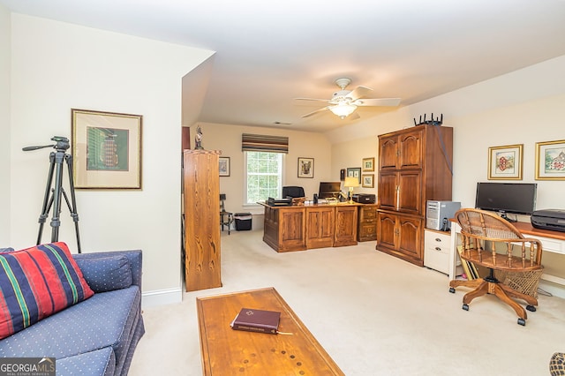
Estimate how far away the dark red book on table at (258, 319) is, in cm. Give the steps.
Opposite edges: (234, 318), (279, 323)
Real size ≈ 24.4 cm
Apparent size = √((279 − 234)² + (323 − 318)²) = 45 px
Focal length ≈ 260 px
Distance = focal length × real size ÷ apparent size = 260 × 24.4 ÷ 45 = 141.0 cm
